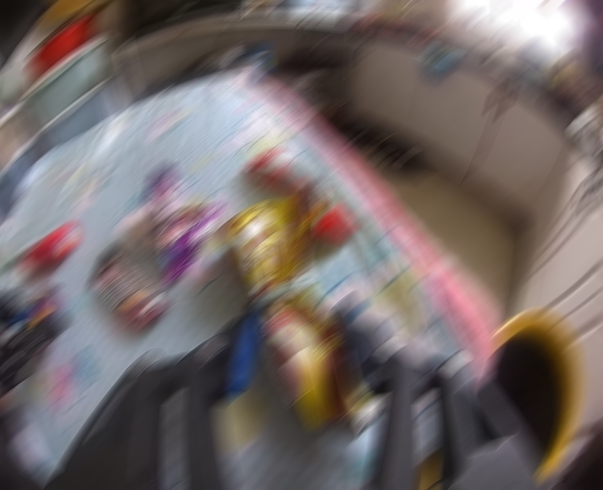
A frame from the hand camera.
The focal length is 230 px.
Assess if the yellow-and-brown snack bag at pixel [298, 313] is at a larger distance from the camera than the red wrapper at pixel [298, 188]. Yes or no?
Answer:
No.
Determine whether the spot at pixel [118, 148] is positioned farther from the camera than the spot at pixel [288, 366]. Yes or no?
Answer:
Yes.
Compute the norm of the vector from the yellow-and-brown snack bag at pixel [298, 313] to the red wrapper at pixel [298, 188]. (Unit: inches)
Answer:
3.6in.
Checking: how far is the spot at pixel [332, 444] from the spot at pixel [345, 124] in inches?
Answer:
61.0in.
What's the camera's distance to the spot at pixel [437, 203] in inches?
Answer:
38.8in.
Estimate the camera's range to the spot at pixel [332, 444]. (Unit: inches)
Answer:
3.3in.
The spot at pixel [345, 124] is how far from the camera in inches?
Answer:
52.0in.
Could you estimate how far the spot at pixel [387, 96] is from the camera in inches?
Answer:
41.5in.
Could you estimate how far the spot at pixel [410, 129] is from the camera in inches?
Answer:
43.3in.
